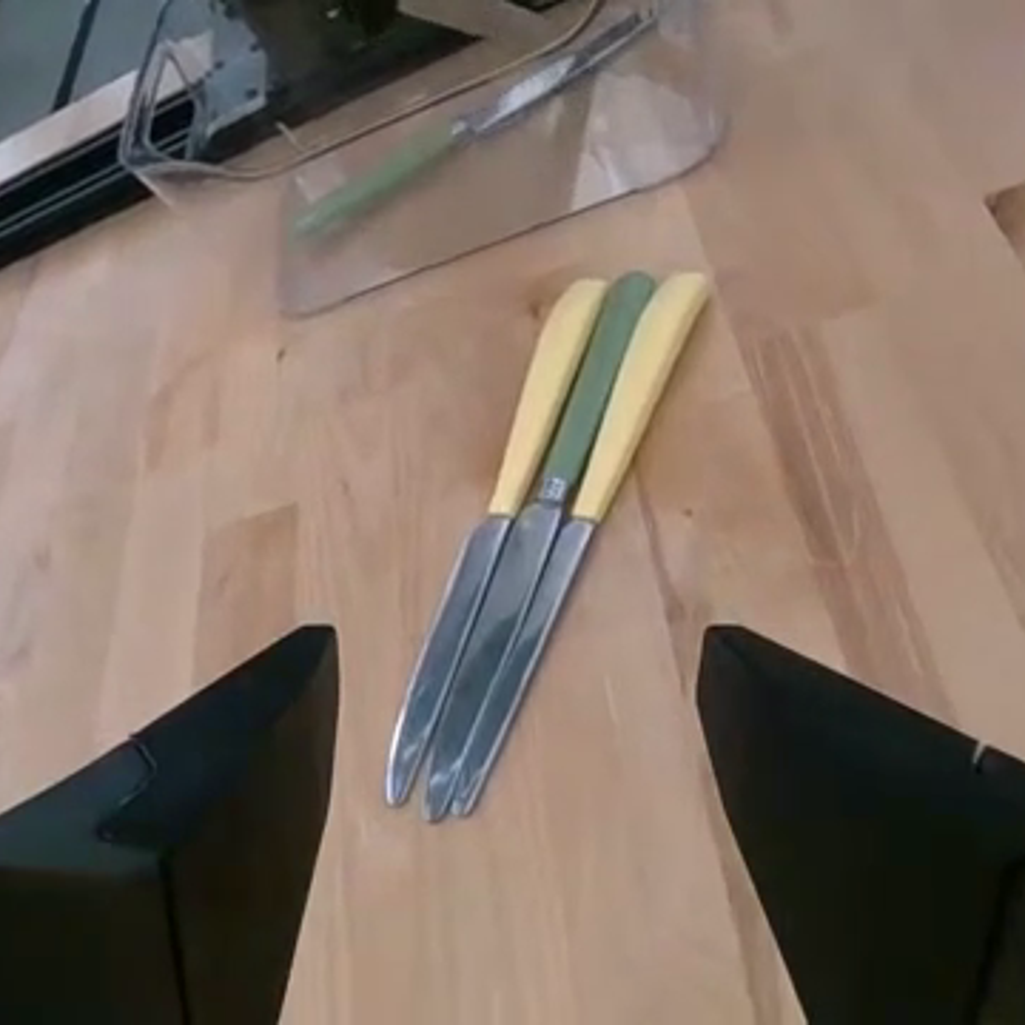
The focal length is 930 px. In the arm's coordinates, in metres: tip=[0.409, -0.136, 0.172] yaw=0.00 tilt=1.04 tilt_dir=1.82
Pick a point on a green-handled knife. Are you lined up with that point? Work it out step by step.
Green-handled knife: pixel (533, 528)
Going straight down, the gripper lands at: (736, 961)
Offset right in the image ≈ -0.043 m
Offset up in the image ≈ 0.148 m
Image right, in the arm's axes = (cos(yaw), sin(yaw)) = (cos(0.00), sin(0.00)) = (1.000, 0.000)
Image up, in the arm's axes = (-sin(yaw), cos(yaw)) = (0.000, 1.000)
Move = offset right · image right + offset up · image up = -0.043 · (1.000, 0.000) + 0.148 · (0.000, 1.000) = (-0.043, 0.148) m
New position = tip + move = (0.409, -0.136) + (-0.043, 0.148) = (0.366, 0.012) m
Length of the move = √((-0.043)² + 0.148²) = 0.154 m
Lined up (within 0.02 m)? 0.154 ≥ 0.02, so no
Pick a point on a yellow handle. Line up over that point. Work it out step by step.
Yellow handle: pixel (579, 308)
Going straight down, the gripper lands at: (736, 961)
Offset right in the image ≈ -0.014 m
Offset up in the image ≈ 0.244 m
Image right, in the arm's axes = (cos(yaw), sin(yaw)) = (cos(0.00), sin(0.00)) = (1.000, 0.000)
Image up, in the arm's axes = (-sin(yaw), cos(yaw)) = (0.000, 1.000)
Move = offset right · image right + offset up · image up = -0.014 · (1.000, 0.000) + 0.244 · (0.000, 1.000) = (-0.014, 0.244) m
New position = tip + move = (0.409, -0.136) + (-0.014, 0.244) = (0.395, 0.108) m
Length of the move = √((-0.014)² + 0.244²) = 0.244 m
Already lined up (within 0.02 m)? 0.244 ≥ 0.02, so no
